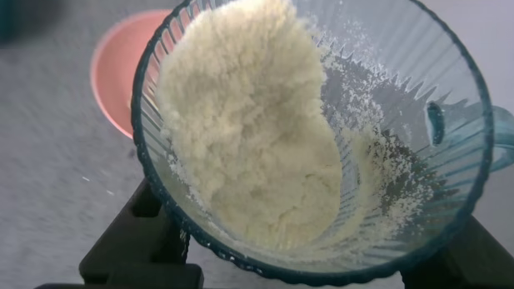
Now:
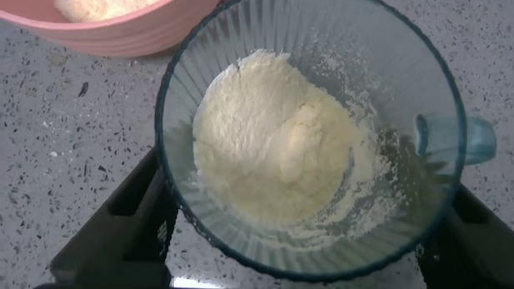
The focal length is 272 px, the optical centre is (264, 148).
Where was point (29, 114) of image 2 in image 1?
[96, 165]
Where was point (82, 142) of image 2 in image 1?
[130, 187]
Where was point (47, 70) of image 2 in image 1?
[110, 137]
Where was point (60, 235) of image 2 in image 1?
hidden
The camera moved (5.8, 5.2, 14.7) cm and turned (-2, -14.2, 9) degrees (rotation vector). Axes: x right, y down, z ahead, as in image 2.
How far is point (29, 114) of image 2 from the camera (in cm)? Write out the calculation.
Same point in image 1: (96, 165)
Lens distortion: small
Without the rotation = (96, 165) rotated by (2, 14.2, -9) degrees = (182, 172)
Shift in x = 182 - 29 = 153 px
Pixels from centre = 182 - 264 = -82 px
Depth = (focal length × move right - pixels from centre × move ahead) / shift = (272 × 5.8 - (-82) × 14.7) / 153 = (1577.6 - (-1205.4)) / 153 = 2783 / 153 = 18.2 cm
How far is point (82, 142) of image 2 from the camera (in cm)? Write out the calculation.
Same point in image 1: (130, 187)
Lens distortion: small
Without the rotation = (130, 187) rotated by (2, 14.2, -9) degrees = (212, 188)
Shift in x = 212 - 82 = 130 px
Pixels from centre = 212 - 264 = -52 px
Depth = (focal length × move right - pixels from centre × move ahead) / shift = (272 × 5.8 - (-52) × 14.7) / 130 = (1577.6 - (-764.4)) / 130 = 2342 / 130 = 18.0 cm
